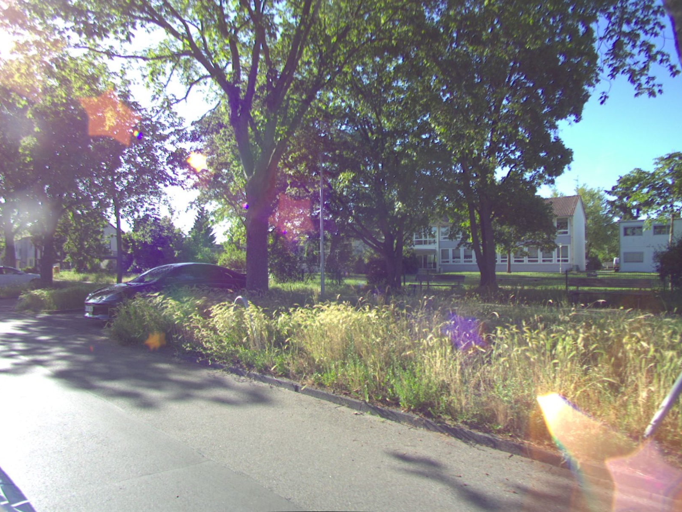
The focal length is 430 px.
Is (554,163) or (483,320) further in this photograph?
(554,163)

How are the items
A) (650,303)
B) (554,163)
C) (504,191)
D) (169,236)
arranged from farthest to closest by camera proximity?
(169,236)
(554,163)
(504,191)
(650,303)

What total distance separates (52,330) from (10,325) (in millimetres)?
1856

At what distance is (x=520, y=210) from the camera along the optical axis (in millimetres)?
13636

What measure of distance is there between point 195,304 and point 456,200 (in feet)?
37.9

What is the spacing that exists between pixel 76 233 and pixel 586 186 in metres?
77.6

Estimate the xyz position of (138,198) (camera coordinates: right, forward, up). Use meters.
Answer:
(-10.66, 21.89, 2.92)

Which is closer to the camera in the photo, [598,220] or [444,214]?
[444,214]

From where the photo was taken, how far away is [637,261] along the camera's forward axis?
54708 millimetres

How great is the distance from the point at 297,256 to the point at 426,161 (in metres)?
10.4

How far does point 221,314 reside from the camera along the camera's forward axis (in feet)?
25.2

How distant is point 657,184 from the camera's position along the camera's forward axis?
17.0 metres

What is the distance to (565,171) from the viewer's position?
15891 millimetres

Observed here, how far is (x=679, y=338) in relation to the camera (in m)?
4.85

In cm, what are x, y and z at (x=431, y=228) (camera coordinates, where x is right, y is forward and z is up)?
(396, 1898, 121)

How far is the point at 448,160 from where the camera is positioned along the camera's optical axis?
44.7 ft

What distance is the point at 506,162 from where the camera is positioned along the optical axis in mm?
16691

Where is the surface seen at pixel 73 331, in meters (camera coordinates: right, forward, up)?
(-6.33, 9.82, -1.73)

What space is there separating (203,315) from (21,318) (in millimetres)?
8481

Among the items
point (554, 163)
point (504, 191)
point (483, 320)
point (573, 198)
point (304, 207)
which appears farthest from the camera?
point (573, 198)

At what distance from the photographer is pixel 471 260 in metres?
64.4

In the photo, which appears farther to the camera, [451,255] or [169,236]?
[451,255]

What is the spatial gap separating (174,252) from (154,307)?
2354cm
